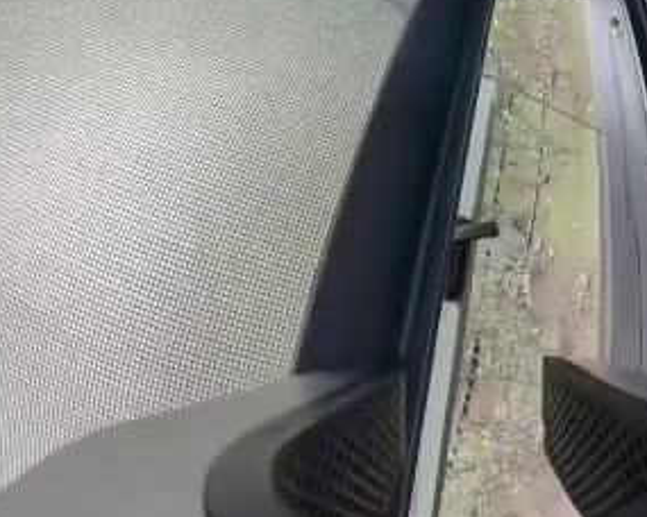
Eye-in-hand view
> Point (289, 51) closer than 20 in to the lens? Write 1 for yes and 0 for no.
1
> Point (373, 289) closer than 2 in to the lens? Write 1 for yes and 0 for no.
0
> Point (636, 48) closer than 5 in to the lens? Write 1 for yes and 0 for no.
0
> Point (219, 298) closer than 32 in to the lens? Write 1 for yes and 0 for no.
1
> Point (246, 191) closer than 22 in to the lens? Write 1 for yes and 0 for no.
1
> Point (259, 309) closer than 9.5 in to the lens? Write 1 for yes and 0 for no.
0
> Find the depth of point (437, 418).
~16 in.
> how far is point (437, 418) from point (636, 48) in real life
~19 in.
